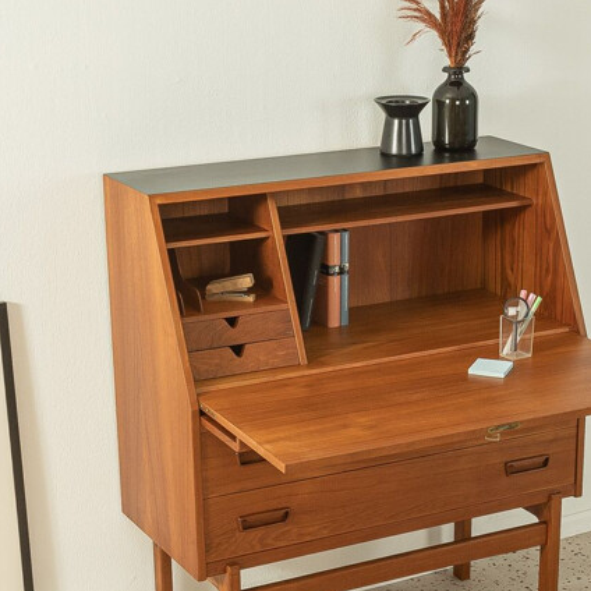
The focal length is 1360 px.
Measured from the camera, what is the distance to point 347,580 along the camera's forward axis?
10.2 feet

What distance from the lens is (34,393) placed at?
3.15 meters

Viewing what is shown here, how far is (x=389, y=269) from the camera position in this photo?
3.45m

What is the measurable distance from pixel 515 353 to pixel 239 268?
2.22 feet

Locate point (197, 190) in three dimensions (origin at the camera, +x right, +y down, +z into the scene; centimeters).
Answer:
(-21, -22, 292)

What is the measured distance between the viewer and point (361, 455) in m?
2.60

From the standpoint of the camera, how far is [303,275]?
3236mm

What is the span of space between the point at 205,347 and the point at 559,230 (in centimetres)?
93

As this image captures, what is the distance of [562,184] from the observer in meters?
3.67

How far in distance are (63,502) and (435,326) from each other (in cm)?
99

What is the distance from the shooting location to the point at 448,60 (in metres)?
3.43

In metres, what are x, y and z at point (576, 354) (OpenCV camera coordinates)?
(0.65, 0.14, 3.13)

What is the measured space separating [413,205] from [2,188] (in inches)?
38.1

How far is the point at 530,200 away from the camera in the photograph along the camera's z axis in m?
3.33

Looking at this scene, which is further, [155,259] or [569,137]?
[569,137]

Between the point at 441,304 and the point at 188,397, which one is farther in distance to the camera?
the point at 441,304

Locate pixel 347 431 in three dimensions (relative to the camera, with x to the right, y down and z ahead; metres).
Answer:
(0.10, 0.27, 2.70)

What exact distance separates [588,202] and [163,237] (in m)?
1.39

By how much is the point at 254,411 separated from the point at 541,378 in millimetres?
655

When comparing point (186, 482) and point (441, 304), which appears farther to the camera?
point (441, 304)

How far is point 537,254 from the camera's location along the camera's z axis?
3351 mm
